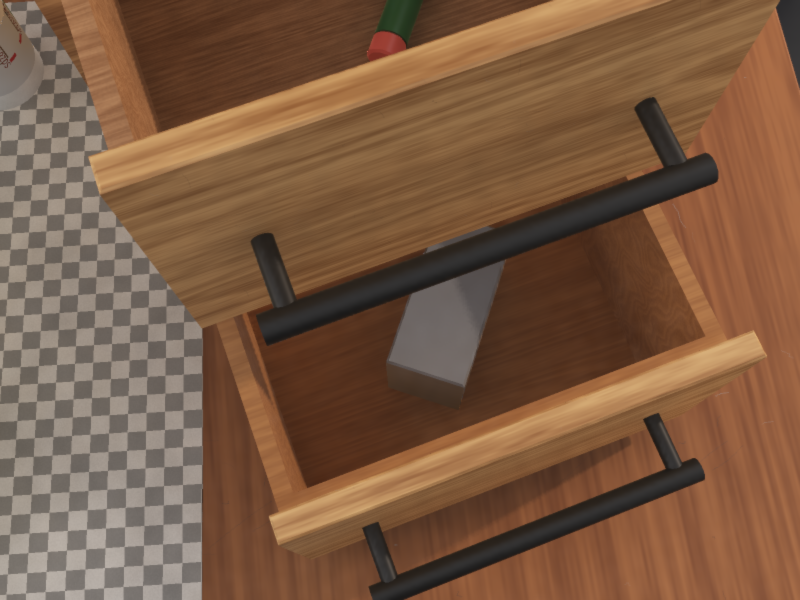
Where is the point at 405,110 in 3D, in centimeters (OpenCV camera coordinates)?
(0.2, -5.4, 26.8)

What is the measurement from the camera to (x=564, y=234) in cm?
31.0

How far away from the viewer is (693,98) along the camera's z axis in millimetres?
338

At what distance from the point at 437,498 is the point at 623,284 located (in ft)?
0.501

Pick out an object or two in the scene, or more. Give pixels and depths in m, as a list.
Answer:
- block (443, 333): 0.459 m

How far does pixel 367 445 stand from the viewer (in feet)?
1.645

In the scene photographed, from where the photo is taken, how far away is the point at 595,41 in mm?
271

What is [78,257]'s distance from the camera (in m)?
0.552

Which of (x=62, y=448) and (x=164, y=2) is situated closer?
(x=164, y=2)

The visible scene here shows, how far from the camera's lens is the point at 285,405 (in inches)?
20.01

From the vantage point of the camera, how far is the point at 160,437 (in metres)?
0.520

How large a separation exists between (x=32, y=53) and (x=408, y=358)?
12.25 inches

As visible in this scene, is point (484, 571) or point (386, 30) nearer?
point (386, 30)

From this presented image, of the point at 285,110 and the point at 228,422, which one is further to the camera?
the point at 228,422

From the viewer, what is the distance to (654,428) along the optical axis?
436 mm

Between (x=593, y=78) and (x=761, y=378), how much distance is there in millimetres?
297

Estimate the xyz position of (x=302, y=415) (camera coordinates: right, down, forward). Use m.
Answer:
(-0.052, 0.062, 0.507)

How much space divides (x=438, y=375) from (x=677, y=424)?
15.4 cm
